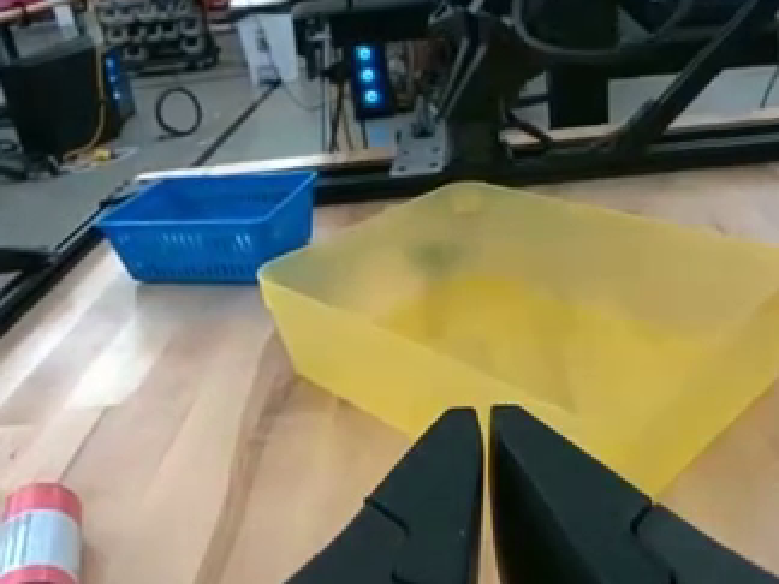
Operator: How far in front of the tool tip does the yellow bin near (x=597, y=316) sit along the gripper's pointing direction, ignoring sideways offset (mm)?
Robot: 368
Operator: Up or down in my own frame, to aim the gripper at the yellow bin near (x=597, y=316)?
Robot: down
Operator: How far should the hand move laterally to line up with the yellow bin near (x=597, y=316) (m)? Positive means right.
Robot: 0.105
